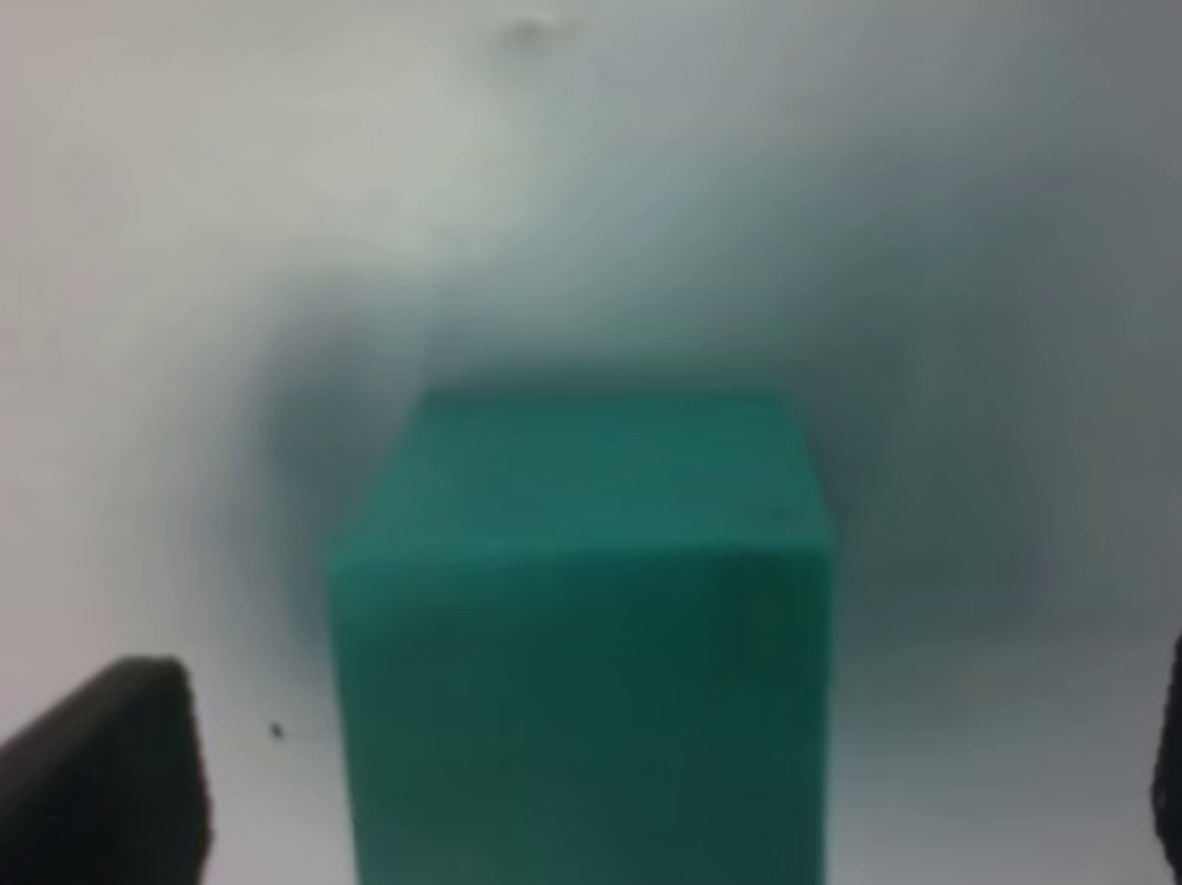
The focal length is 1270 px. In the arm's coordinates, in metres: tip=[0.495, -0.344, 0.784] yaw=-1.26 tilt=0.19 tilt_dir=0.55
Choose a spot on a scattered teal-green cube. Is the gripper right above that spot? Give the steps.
Scattered teal-green cube: pixel (578, 634)
Spot straight below the gripper: (652, 701)
Error right in the image ≈ -0.006 m
Error up in the image ≈ 0.013 m
Image right, in the arm's axes = (cos(yaw), sin(yaw)) = (cos(-1.26), sin(-1.26)) = (0.306, -0.952)
Image up, in the arm's axes = (-sin(yaw), cos(yaw)) = (0.952, 0.306)
Move = error right × image right + error up × image up = -0.006 × (0.306, -0.952) + 0.013 × (0.952, 0.306) = (0.011, 0.010) m
New position = tip + move = (0.495, -0.344) + (0.011, 0.010) = (0.506, -0.334) m
Distance to move = √(0.011² + 0.010²) = 0.015 m
Lined up (within 0.02 m)? 0.015 < 0.02, so yes
